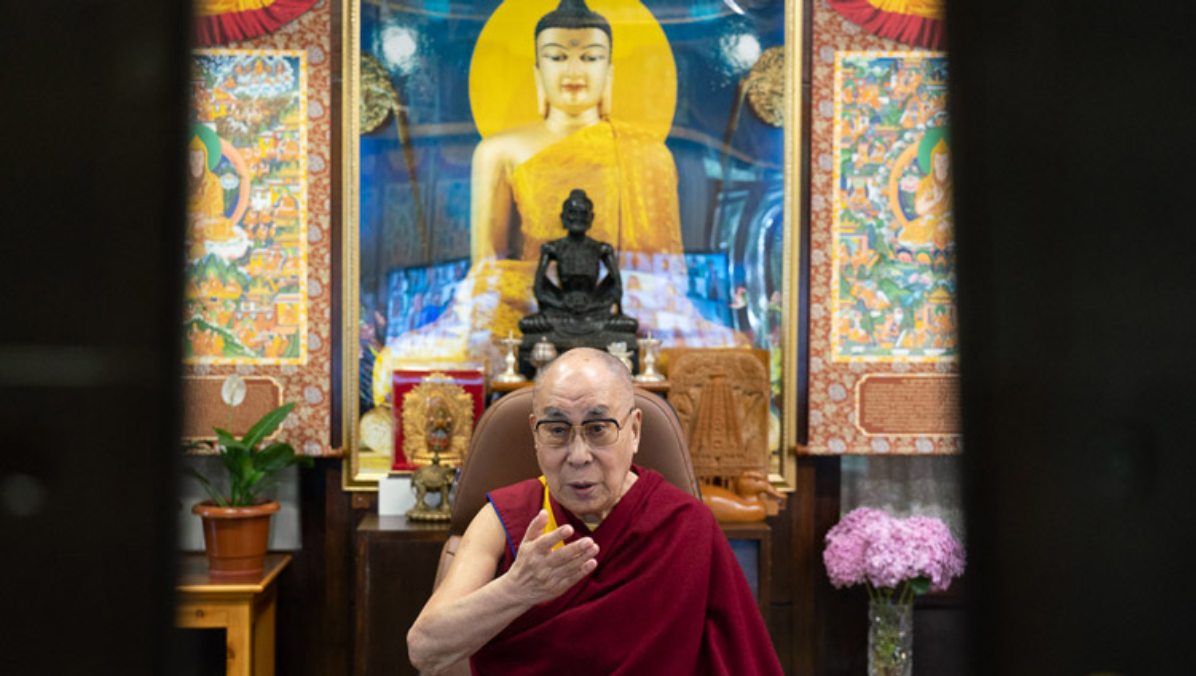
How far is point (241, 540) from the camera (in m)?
3.723
